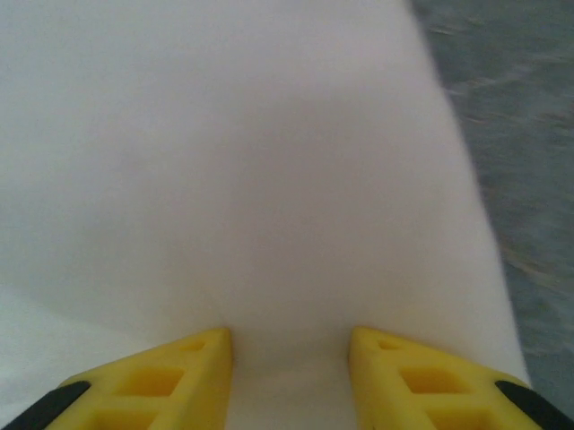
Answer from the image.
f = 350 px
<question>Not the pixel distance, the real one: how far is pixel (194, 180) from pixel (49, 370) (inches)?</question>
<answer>3.1 inches</answer>
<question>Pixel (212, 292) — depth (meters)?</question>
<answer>0.106 meters.</answer>
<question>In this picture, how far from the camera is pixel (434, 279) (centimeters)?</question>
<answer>Pixel (434, 279) sits about 10.3 centimeters away.</answer>
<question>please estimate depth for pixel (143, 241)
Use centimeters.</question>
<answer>Looks like 10.5 centimeters.</answer>
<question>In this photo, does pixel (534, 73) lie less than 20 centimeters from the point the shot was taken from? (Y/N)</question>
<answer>Y</answer>
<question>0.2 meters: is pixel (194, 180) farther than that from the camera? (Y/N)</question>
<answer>N</answer>
